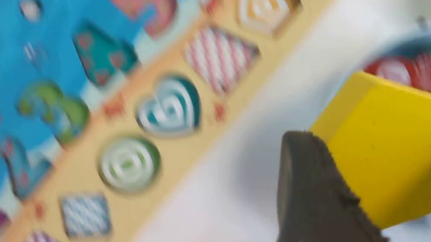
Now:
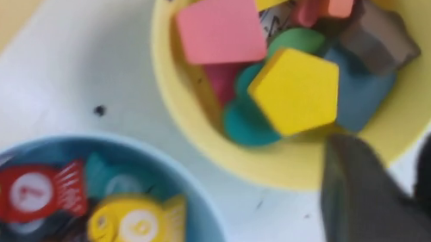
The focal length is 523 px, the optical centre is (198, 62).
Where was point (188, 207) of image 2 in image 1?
out of view
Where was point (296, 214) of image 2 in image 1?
out of view
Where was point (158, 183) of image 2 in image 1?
out of view
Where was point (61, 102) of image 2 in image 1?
[388, 18]
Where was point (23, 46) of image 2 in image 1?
out of view
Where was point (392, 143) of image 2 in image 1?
out of view
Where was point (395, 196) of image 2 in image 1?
on the gripper
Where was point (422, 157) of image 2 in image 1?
on the gripper
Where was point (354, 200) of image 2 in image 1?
on the gripper
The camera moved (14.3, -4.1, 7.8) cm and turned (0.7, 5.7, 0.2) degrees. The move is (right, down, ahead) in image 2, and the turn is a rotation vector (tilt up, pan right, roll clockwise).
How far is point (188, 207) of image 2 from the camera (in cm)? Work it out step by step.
Same point in image 1: out of view, so can't triangulate
Depth ≈ 22.0 cm
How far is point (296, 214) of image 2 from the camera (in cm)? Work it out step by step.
Same point in image 1: out of view, so can't triangulate
Depth ≈ 25.2 cm
